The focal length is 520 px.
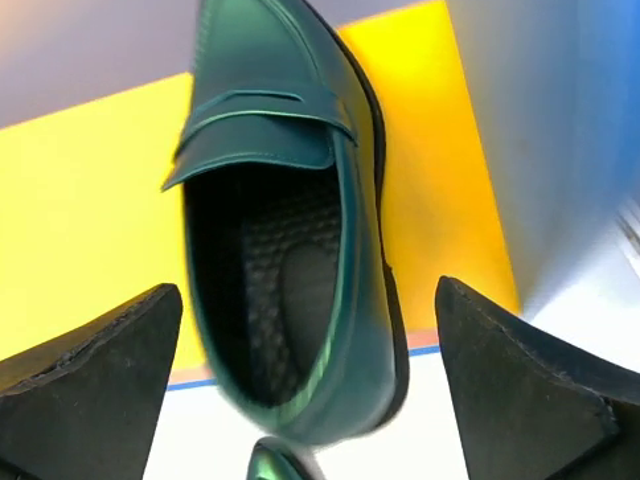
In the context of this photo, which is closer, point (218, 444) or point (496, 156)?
point (496, 156)

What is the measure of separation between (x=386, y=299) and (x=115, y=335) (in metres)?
0.142

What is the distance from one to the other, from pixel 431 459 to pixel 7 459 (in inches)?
19.56

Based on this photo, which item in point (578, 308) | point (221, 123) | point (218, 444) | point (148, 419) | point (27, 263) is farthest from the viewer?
point (218, 444)

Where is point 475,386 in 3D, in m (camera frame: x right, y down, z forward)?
(0.033, 0.031, 0.112)

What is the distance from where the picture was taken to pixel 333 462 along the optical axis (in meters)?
0.531

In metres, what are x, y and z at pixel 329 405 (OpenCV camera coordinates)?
(0.004, 0.059, 0.188)

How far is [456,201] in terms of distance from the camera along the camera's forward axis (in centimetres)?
28.3

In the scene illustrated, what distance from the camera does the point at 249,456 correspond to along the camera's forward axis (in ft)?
1.821

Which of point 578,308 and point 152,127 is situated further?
point 578,308

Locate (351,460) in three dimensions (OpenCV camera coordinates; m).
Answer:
(0.031, 0.221, 0.527)

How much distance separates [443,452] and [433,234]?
1.019ft

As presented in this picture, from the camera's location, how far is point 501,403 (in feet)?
0.316

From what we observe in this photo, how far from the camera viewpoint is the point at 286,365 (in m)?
0.244

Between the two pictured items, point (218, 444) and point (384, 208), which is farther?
point (218, 444)

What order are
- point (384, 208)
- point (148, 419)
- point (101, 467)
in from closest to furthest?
point (101, 467) < point (148, 419) < point (384, 208)

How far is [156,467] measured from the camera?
0.581m

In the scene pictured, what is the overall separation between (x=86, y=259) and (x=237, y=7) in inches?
7.31

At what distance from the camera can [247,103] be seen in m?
0.235

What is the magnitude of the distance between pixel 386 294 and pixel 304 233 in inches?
2.15

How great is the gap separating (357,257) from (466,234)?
0.099 meters

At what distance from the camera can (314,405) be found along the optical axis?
0.182m

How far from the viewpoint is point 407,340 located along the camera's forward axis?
0.906ft
